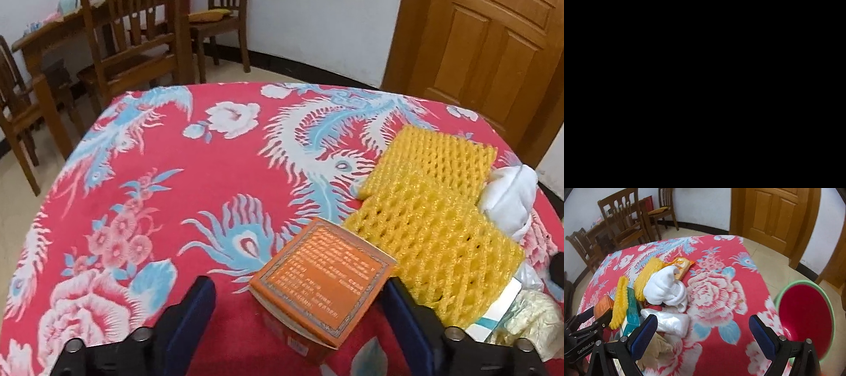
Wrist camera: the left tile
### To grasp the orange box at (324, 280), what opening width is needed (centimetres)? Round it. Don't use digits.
four centimetres

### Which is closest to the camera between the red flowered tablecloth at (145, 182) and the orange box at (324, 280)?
the orange box

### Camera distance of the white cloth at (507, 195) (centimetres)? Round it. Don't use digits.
thirteen centimetres

